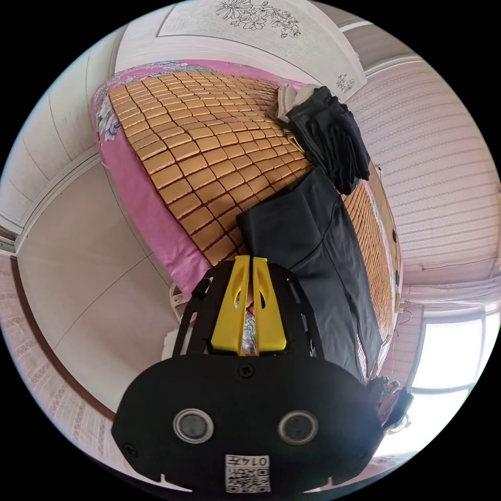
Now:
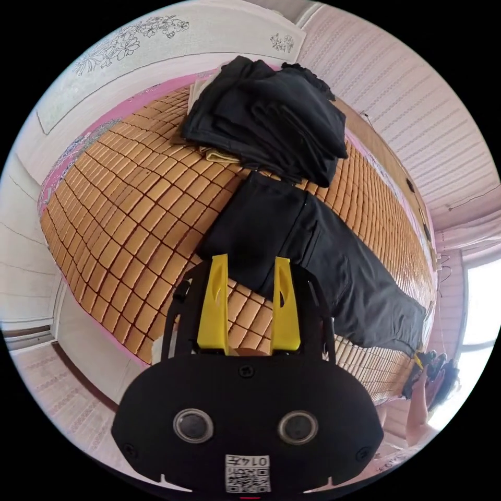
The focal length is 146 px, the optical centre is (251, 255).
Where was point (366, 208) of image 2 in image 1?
[362, 226]
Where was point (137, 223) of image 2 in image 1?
[238, 141]
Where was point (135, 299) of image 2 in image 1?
[218, 185]
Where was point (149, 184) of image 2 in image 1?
[251, 127]
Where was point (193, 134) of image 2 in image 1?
[295, 120]
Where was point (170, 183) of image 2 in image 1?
[265, 136]
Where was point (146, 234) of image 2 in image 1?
[244, 152]
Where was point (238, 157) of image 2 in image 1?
[306, 149]
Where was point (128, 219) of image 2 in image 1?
[232, 134]
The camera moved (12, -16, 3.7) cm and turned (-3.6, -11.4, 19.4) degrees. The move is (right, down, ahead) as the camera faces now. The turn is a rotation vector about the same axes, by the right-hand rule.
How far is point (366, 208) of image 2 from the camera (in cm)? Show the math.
In image 1: (362, 226)
Lens distortion: too large to triangulate
Estimated depth ≈ 33.7 cm
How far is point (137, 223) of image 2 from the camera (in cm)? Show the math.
In image 1: (238, 141)
Lens distortion: too large to triangulate
Estimated depth ≈ 17.7 cm
